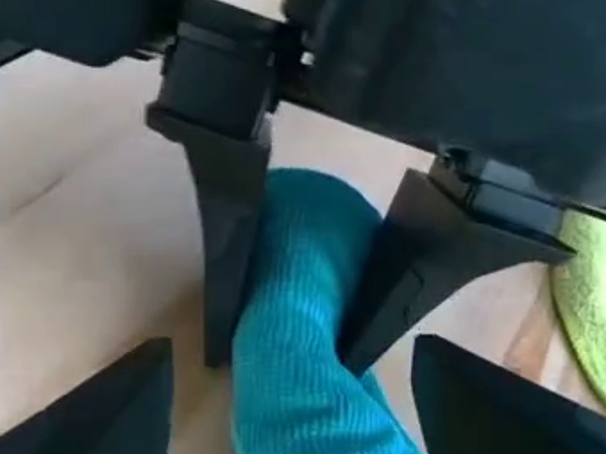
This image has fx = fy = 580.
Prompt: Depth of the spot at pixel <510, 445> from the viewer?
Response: About 0.075 m

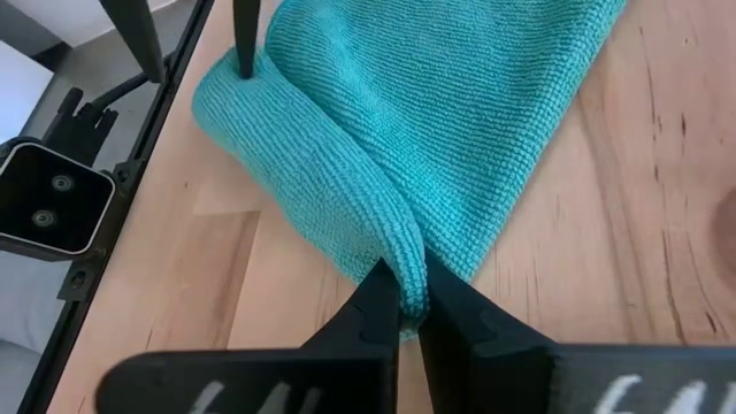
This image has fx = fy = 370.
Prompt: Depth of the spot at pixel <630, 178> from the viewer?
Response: About 0.105 m

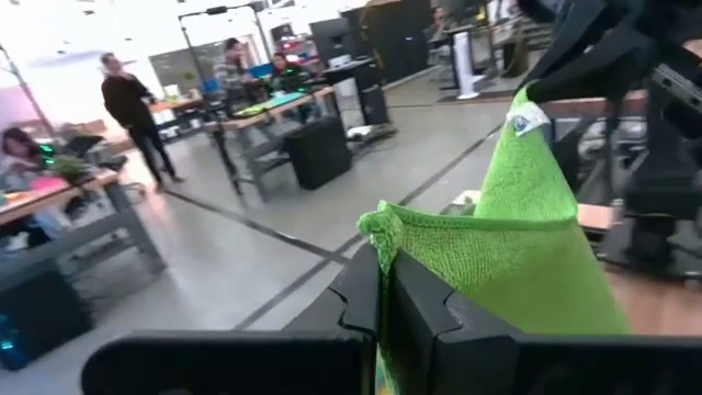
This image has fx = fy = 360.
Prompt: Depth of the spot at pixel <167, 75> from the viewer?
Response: About 4.761 m

